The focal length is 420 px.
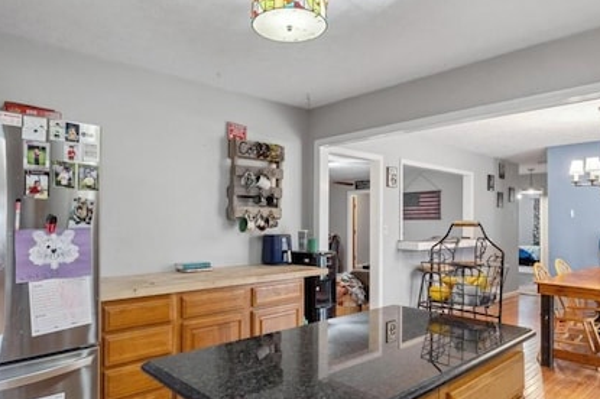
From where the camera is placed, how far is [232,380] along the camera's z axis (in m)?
1.09

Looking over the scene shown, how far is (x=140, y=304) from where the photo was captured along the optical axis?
7.83ft

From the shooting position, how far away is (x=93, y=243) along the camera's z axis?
2.03m

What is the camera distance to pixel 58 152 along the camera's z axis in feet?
6.47

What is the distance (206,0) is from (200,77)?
112cm

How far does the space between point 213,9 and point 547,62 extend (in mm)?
1996

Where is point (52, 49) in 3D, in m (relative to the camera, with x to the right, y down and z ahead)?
(-1.54, -0.93, 2.64)

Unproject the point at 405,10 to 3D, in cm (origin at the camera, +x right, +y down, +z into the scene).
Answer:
(55, -97, 224)

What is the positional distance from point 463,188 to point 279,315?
460cm

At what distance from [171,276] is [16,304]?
1119mm

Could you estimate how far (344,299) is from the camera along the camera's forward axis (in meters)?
6.33

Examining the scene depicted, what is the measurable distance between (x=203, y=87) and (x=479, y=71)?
2.04m

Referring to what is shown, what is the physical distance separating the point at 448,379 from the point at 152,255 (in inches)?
94.2

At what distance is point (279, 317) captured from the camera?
3.15 meters

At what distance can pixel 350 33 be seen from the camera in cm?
251

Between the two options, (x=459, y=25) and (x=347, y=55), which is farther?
(x=347, y=55)

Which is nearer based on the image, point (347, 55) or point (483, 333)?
point (483, 333)

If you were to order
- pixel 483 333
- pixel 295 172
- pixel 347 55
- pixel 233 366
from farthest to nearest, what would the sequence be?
1. pixel 295 172
2. pixel 347 55
3. pixel 483 333
4. pixel 233 366

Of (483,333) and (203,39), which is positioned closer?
(483,333)

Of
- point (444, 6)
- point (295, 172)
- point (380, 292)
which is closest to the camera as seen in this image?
point (444, 6)

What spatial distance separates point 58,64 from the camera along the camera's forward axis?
2.66m

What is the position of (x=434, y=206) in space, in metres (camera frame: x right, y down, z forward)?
(2.29, 0.13, 7.20)

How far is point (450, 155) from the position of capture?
6.22 metres
